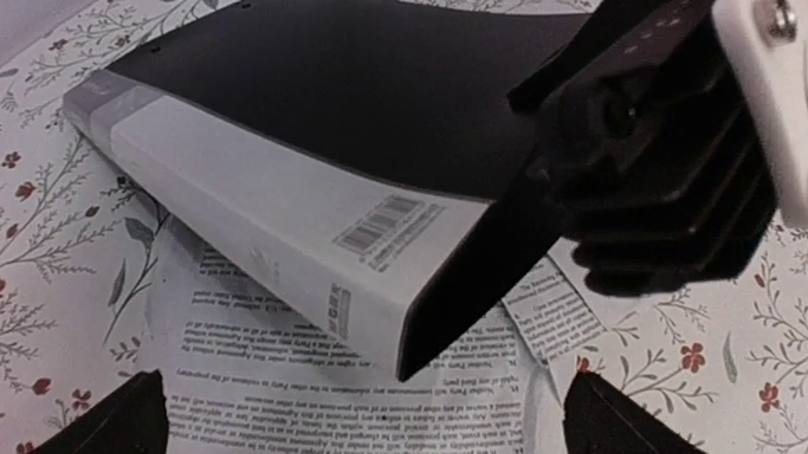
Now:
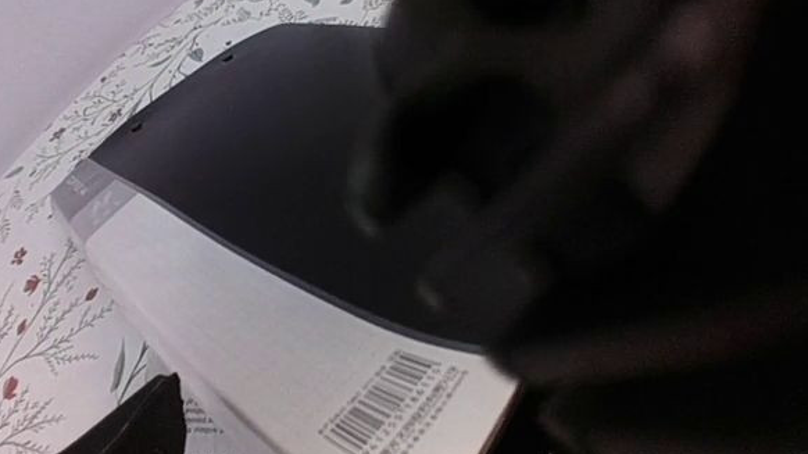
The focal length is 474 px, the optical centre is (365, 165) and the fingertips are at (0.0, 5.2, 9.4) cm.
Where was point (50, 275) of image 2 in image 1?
[47, 185]
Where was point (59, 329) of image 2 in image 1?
[54, 239]
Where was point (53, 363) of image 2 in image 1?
[46, 270]
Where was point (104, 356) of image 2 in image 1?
[103, 272]
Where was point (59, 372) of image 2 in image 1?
[52, 280]
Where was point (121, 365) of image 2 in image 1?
[121, 282]
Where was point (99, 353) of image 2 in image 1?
[97, 268]
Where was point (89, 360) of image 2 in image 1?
[87, 273]
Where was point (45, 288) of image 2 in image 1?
[40, 196]
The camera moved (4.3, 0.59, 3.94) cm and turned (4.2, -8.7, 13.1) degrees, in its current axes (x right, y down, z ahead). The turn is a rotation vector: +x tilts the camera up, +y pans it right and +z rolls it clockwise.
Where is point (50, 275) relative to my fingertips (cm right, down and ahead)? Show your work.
Same point in image 1: (47, 185)
Lens distortion: too large to triangulate
Depth ≈ 25.4 cm
Right of the camera ≈ -20.3 cm
Down from the camera ≈ 7.1 cm
From the fingertips = (right, down, depth) - fingertips = (-20.3, 7.1, 25.4) - (0.0, 5.2, 9.4) = (-20.3, 1.9, 16.0) cm
If I closed now, would that point be between the fingertips? no
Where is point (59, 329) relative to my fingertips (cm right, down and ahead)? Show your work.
Same point in image 1: (54, 239)
Lens distortion: too large to triangulate
Depth ≈ 22.2 cm
Right of the camera ≈ -17.6 cm
Down from the camera ≈ 9.4 cm
From the fingertips = (right, down, depth) - fingertips = (-17.6, 9.4, 22.2) - (0.0, 5.2, 9.4) = (-17.6, 4.2, 12.8) cm
If I closed now, would that point be between the fingertips? no
